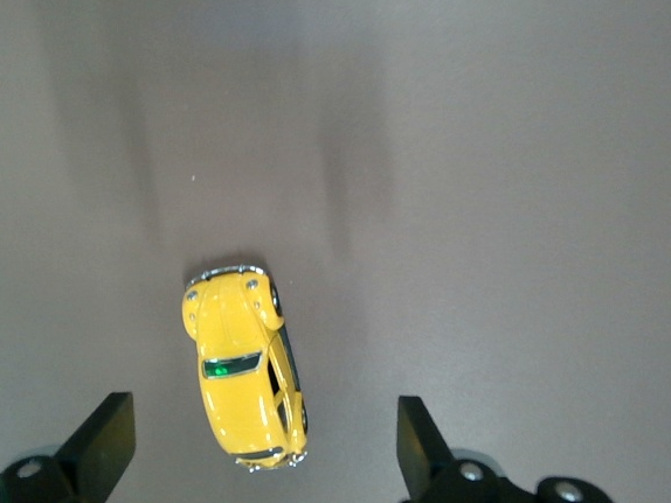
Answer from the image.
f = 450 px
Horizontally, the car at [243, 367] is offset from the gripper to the left.
